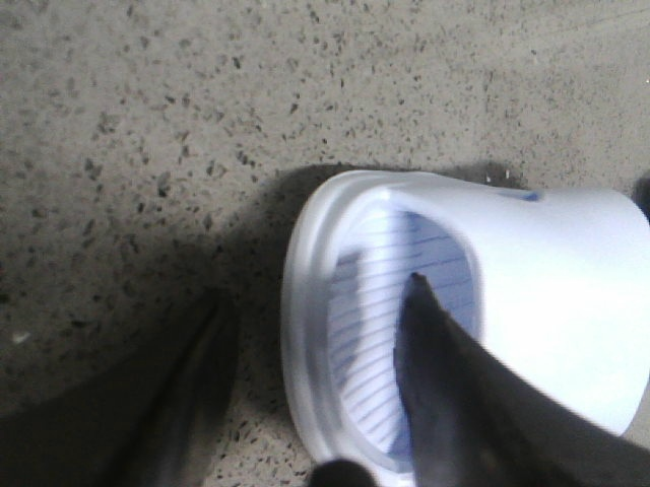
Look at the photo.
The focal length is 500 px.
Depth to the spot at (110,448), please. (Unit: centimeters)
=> 6.1 cm
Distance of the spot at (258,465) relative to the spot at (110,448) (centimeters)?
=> 8.6 cm
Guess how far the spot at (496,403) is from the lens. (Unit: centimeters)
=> 7.5 cm
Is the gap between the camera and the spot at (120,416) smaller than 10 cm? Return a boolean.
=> true
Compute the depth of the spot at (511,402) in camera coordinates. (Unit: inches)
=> 2.9 in
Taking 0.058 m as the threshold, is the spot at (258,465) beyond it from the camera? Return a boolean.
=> true
